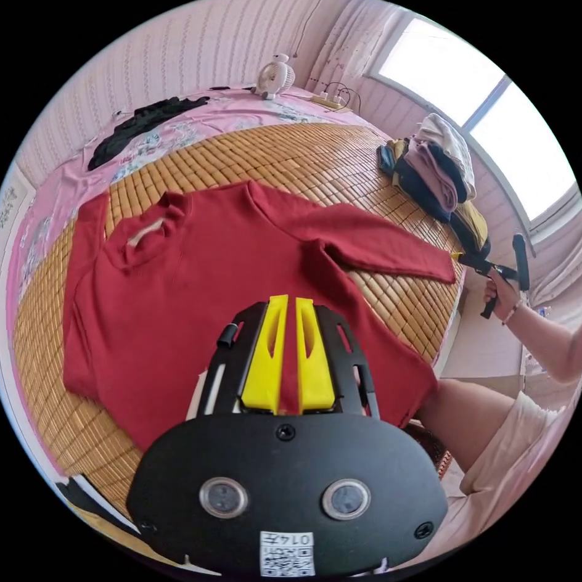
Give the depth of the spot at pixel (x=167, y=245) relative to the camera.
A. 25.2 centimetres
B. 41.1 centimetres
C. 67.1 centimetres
A
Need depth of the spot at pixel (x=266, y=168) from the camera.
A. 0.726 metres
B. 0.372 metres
B
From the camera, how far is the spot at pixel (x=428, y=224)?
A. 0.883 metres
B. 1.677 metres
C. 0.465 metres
C
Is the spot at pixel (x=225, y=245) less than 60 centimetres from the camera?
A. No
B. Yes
B
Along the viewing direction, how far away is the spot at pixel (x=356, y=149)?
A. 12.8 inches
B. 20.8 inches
B
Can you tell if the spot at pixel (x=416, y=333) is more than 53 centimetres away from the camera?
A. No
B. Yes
A
